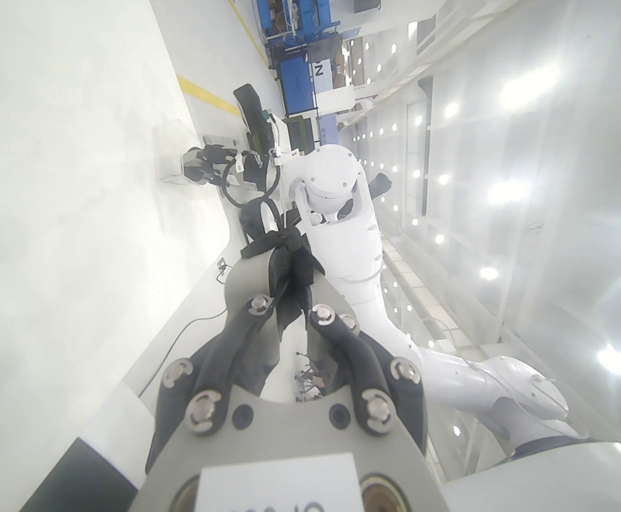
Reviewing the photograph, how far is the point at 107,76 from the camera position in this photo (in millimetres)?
261

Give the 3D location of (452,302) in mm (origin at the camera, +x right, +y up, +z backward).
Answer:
(3386, -1127, -5669)

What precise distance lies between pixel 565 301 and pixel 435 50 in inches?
195.36

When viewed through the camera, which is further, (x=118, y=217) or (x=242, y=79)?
(x=242, y=79)

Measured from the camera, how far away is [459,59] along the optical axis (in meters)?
4.55

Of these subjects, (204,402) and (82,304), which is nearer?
(204,402)

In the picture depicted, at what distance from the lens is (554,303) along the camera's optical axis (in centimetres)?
380.5

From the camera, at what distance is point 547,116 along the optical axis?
350.7cm

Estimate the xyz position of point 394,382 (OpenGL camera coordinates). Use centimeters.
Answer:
(2.6, -4.0, -7.3)

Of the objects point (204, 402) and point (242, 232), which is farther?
point (242, 232)

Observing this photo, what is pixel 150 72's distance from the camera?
0.34 m

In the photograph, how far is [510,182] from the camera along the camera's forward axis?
408.3 centimetres

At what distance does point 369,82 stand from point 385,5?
1873mm

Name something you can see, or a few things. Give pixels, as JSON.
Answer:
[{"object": "zip tie", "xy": [268, 242]}]

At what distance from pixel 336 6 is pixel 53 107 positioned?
19.586 feet

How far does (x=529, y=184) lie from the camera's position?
385.6 cm

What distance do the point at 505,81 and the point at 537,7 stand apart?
2.759 ft

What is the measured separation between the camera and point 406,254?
274.28 inches
